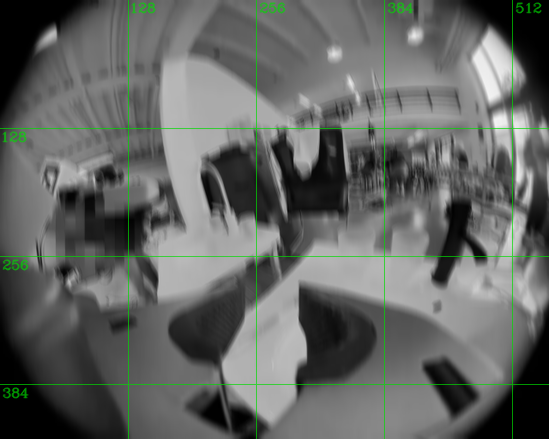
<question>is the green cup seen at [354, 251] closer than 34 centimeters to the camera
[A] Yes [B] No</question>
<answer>[A] Yes</answer>
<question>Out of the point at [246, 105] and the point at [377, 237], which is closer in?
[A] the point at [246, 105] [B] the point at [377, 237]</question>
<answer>[B] the point at [377, 237]</answer>
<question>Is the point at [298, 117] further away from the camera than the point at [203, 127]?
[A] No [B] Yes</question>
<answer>[B] Yes</answer>
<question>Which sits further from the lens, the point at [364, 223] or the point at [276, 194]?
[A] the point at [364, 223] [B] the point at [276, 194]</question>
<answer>[A] the point at [364, 223]</answer>
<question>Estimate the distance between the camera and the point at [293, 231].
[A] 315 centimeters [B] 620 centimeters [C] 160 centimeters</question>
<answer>[C] 160 centimeters</answer>
